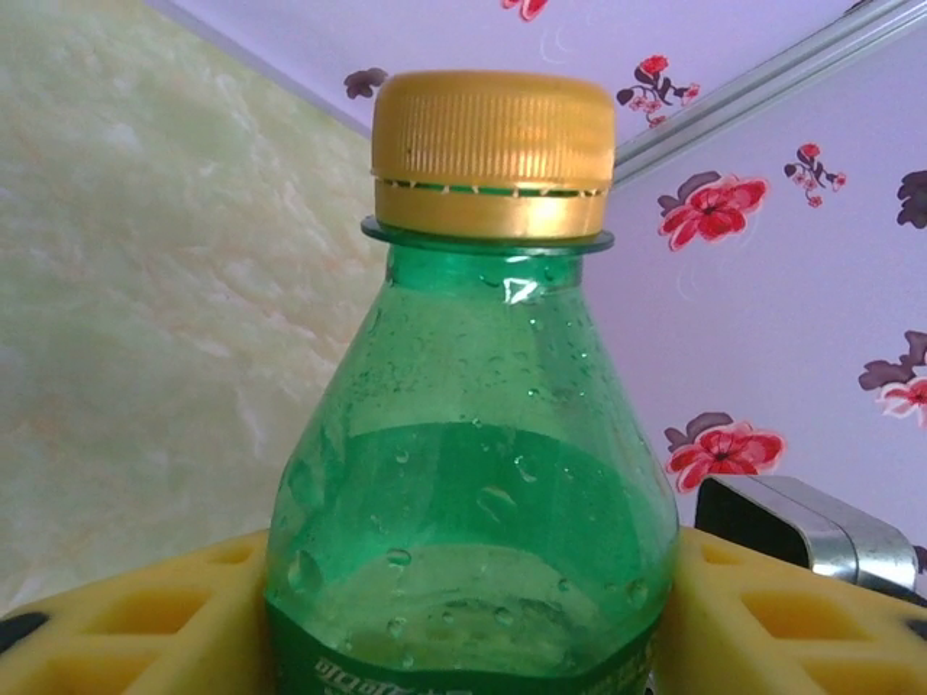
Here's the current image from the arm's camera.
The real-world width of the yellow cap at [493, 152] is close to 18 millimeters.
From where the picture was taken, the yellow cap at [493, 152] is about 62 millimeters away.
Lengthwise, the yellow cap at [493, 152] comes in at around 30 millimeters.
